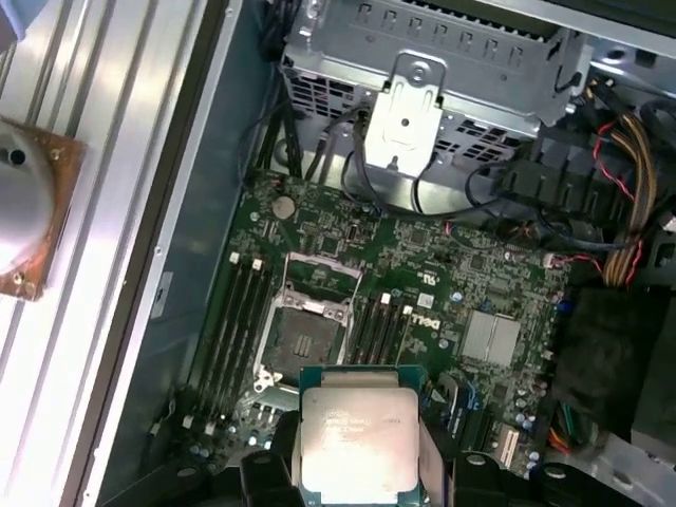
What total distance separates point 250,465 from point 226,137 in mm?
242

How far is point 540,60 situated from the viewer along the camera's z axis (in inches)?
11.71

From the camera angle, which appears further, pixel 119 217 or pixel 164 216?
pixel 119 217

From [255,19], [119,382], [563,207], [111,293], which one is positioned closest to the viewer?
[119,382]

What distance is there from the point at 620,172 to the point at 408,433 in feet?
0.863

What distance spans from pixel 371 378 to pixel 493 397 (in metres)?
0.267

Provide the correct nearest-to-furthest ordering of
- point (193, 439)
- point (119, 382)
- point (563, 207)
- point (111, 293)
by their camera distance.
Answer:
point (119, 382)
point (563, 207)
point (193, 439)
point (111, 293)

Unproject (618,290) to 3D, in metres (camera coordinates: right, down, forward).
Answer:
(0.211, 0.024, 0.310)

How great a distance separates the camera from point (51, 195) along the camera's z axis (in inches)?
15.06

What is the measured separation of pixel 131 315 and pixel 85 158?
25.2 centimetres

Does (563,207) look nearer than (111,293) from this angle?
Yes

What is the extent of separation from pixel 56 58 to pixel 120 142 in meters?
0.105

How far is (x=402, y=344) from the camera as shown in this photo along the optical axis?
37.7 cm

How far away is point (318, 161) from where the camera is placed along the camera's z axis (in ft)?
1.294

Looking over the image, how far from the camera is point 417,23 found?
0.299 m

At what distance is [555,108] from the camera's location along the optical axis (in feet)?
0.835

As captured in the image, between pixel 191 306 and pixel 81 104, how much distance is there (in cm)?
23.9

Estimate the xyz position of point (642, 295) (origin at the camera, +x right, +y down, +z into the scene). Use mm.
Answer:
(211, 25, 286)

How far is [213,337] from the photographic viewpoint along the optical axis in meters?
0.374

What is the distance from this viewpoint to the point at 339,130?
39.2 cm

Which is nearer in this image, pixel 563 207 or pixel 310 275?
pixel 563 207

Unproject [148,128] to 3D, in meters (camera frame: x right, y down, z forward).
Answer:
(-0.181, -0.126, 0.401)

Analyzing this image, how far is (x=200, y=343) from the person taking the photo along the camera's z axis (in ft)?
1.235
